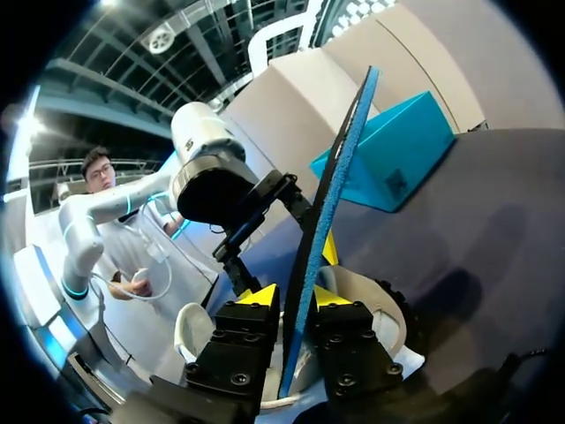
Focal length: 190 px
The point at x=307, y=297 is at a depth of 7.8 centimetres.
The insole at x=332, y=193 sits 7.5 centimetres from the camera.
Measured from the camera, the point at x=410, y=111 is 28.0 centimetres away.
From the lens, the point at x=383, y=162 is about 29.2 centimetres away.
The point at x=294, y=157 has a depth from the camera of 175.3 centimetres.
